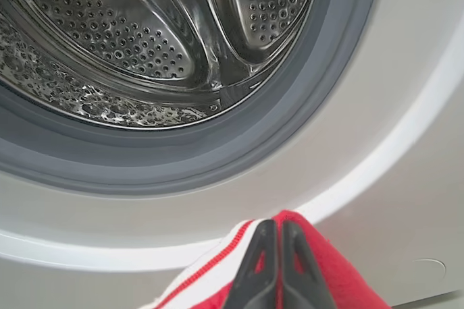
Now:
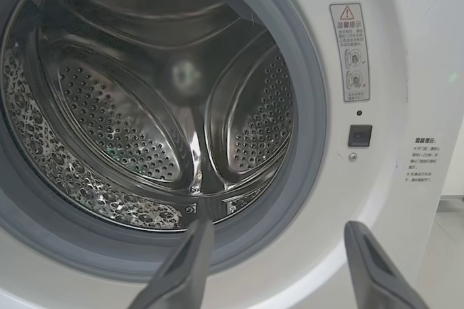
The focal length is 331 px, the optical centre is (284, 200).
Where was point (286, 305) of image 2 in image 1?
[359, 188]
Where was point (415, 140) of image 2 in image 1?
out of view
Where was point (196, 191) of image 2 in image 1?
[218, 85]
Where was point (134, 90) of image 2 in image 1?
out of view
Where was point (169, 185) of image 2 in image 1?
[183, 83]
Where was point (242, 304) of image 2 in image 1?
[299, 197]
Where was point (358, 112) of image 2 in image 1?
out of view
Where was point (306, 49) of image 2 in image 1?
out of view
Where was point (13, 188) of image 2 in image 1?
out of view
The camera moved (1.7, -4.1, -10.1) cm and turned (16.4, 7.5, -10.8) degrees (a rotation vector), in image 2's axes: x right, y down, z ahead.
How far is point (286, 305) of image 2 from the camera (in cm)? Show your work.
Same point in image 1: (359, 188)
Lens distortion: small
Without the rotation = (359, 188) rotated by (-16.4, -7.5, 10.8) degrees = (308, 294)
Parallax in x = 308 - 286 = 22 px
Pixels from centre = 308 - 284 = 24 px
Depth = (focal length * move right - pixels from centre * move ahead) / parallax = (331 * 1.7 - 24 * (-10.1)) / 22 = (562.7 - (-242.4)) / 22 = 805.1 / 22 = 36.6 cm
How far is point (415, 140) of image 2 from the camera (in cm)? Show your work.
Same point in image 1: out of view, so can't triangulate
Depth ~ 29.1 cm
